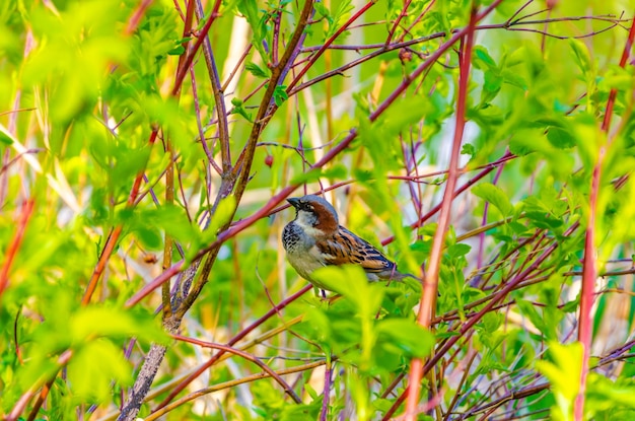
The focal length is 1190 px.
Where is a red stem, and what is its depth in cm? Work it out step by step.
Pixel: (232, 342)
Opposite edges: (155, 409), (309, 285)
Apparent size = sqrt((309 - 155)^2 + (409 - 285)^2) = 198 px
Actual size ≈ 17.9 cm
Depth = focal length * actual size / apparent size = 1190 * 17.9 / 198 = 107.6 cm
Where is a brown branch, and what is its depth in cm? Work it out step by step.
Pixel: (247, 357)
Opposite edges: (172, 335), (301, 400)
Apparent size = sqrt((301 - 172)^2 + (400 - 335)^2) = 144 px
Actual size ≈ 12.5 cm
Depth = focal length * actual size / apparent size = 1190 * 12.5 / 144 = 103.3 cm
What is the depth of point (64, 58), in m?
0.793
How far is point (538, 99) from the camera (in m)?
0.912
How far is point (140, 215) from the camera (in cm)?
88.7
